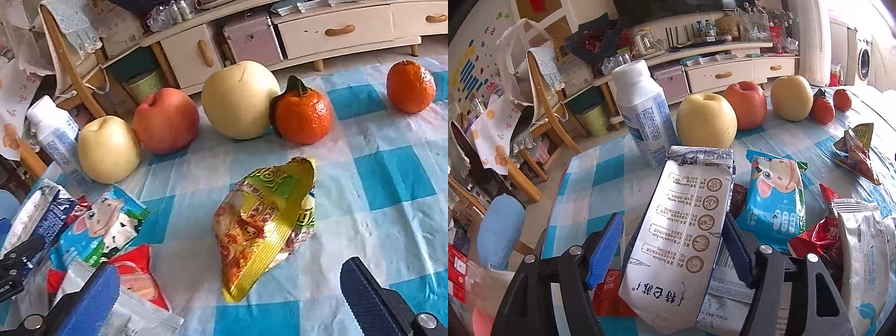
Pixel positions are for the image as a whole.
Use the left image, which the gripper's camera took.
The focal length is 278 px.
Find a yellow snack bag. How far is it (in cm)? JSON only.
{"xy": [260, 229], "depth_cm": 16.3}
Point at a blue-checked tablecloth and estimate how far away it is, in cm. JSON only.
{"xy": [437, 171], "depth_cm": 17.2}
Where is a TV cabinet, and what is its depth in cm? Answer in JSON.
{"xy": [346, 21], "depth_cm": 100.2}
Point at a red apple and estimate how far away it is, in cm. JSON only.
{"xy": [165, 121], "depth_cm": 28.8}
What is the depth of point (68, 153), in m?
0.315
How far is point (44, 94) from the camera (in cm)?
121.2
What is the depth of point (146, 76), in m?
1.379
